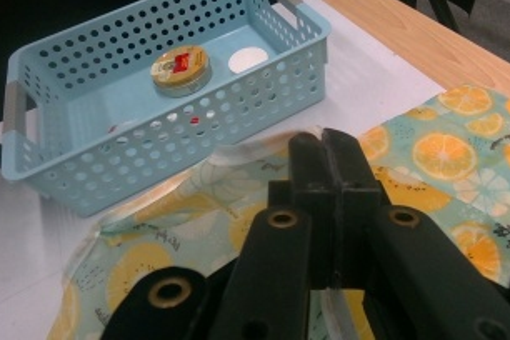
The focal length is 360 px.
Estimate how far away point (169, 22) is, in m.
0.450
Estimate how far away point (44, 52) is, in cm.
40.8
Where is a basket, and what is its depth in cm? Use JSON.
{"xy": [110, 135], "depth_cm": 28.3}
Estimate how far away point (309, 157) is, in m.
0.096
